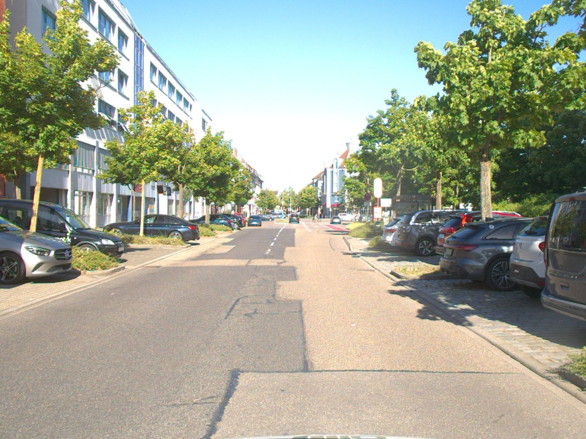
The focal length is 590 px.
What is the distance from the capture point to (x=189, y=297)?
1056 cm

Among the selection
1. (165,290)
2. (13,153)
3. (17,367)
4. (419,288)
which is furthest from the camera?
(13,153)

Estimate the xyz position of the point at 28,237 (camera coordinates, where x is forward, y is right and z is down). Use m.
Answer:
(12.88, -5.68, 0.36)

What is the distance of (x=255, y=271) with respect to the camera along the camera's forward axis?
15216 millimetres

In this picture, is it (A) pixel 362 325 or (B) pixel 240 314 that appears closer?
(A) pixel 362 325

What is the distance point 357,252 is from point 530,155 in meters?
25.0

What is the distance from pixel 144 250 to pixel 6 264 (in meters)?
11.0

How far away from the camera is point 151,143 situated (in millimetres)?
27294

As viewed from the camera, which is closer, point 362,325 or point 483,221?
point 362,325

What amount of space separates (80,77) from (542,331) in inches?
483

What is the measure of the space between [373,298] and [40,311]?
5659 millimetres

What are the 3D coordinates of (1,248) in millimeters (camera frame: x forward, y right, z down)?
(11994, -5831, 559)

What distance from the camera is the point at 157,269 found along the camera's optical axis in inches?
646

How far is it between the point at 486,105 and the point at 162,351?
10007mm

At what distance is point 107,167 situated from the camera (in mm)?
50357

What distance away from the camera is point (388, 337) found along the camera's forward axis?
747cm

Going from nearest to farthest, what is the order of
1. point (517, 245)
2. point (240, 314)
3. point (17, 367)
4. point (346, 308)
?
1. point (17, 367)
2. point (240, 314)
3. point (346, 308)
4. point (517, 245)

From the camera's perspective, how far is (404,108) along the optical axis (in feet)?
119

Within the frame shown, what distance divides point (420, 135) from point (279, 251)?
390 inches

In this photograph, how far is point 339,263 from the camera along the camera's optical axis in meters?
18.4

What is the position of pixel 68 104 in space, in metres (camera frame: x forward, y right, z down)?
(15.90, -5.98, -2.93)

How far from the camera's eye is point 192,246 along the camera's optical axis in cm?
2685

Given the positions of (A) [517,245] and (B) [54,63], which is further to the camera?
(B) [54,63]
